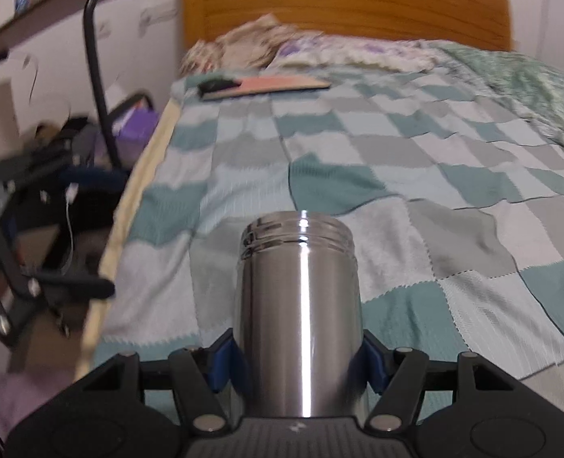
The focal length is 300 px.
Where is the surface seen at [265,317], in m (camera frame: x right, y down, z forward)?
(-0.006, 0.031, 0.103)

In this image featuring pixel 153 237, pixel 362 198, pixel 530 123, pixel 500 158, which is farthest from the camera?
pixel 530 123

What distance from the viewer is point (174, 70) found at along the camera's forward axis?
1.285 meters

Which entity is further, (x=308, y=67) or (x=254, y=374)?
(x=308, y=67)

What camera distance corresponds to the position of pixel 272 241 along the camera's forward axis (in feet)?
0.382

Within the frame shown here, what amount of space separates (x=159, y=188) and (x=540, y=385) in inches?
16.04

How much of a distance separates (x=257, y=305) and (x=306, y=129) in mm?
386

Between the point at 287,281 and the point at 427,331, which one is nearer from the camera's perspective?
the point at 287,281

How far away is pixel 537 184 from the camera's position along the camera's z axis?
13.07 inches

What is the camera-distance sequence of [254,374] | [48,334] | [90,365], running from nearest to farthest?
1. [254,374]
2. [90,365]
3. [48,334]

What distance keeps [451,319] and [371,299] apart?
6.4 cm

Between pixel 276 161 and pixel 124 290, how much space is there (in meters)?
0.225

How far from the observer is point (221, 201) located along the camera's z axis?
27.9 centimetres

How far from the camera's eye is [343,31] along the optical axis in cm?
112.5

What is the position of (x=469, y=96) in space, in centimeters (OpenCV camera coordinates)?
(48.5, -37.0, 62.5)

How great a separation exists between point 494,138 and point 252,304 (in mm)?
607

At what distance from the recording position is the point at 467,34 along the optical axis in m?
1.151

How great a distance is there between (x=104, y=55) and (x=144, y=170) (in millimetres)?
1050

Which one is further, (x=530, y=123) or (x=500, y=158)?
(x=530, y=123)

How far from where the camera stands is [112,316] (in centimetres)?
19.1

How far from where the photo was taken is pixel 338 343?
0.098 m

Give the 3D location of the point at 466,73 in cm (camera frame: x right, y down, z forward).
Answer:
(61.0, -55.6, 78.1)

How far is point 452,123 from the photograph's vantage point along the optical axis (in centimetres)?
49.5
